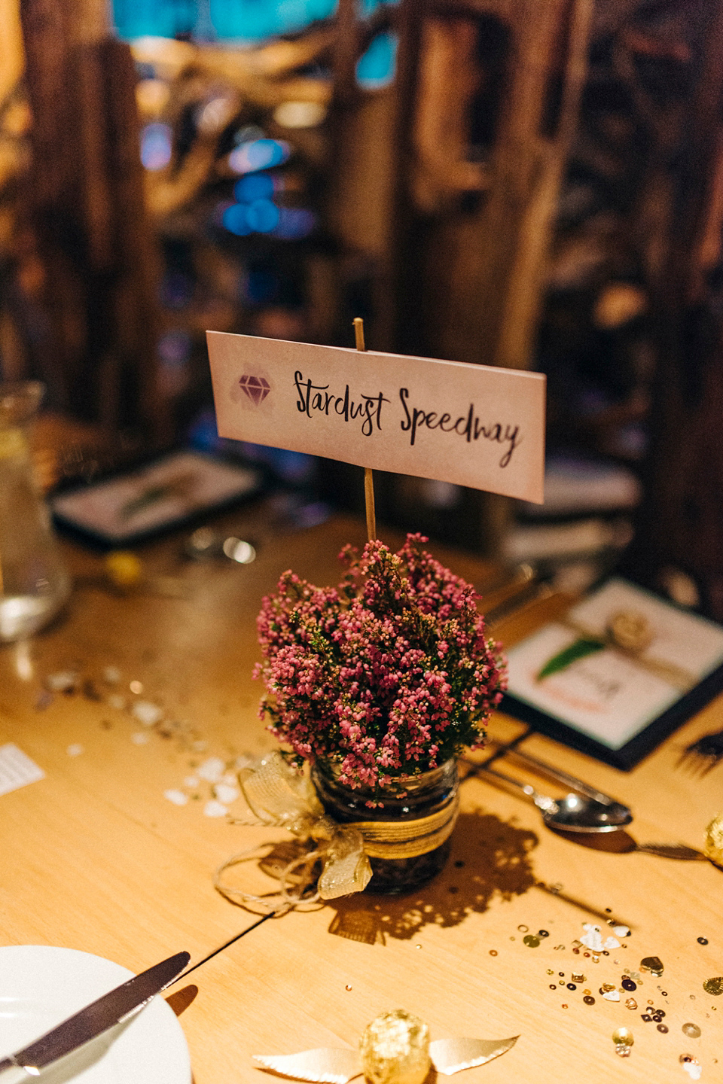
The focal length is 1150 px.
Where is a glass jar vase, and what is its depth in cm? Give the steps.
Pixel: (397, 822)
Opposite edges: (311, 776), (449, 851)
Size in pixels = √((449 − 311)² + (851 − 776)²) = 157 px
Real size ≈ 8.4 cm
Depth = focal length × real size / size in pixels = 1150 × 8.4 / 157 = 61.5 cm
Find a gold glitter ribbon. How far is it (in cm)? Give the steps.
Pixel: (332, 837)
Opposite edges: (236, 820), (438, 845)
Size in pixels = √((438 − 236)² + (845 − 820)²) = 204 px
Real size ≈ 11.0 cm
Depth = focal length × real size / size in pixels = 1150 × 11.0 / 204 = 62.0 cm
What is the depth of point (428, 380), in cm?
57.8
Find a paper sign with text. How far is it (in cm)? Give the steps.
Pixel: (382, 410)
Opposite edges: (214, 377), (542, 443)
Size in pixels = √((542 − 214)² + (443 − 377)²) = 335 px
Real size ≈ 17.2 cm
Depth = focal length × real size / size in pixels = 1150 × 17.2 / 335 = 59.0 cm
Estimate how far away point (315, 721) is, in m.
0.591
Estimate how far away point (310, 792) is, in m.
0.643
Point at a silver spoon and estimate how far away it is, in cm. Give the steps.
Pixel: (568, 808)
Opposite edges: (471, 773), (624, 825)
Size in pixels = √((624 − 471)² + (825 − 773)²) = 162 px
Real size ≈ 9.8 cm
Depth = focal length × real size / size in pixels = 1150 × 9.8 / 162 = 69.6 cm
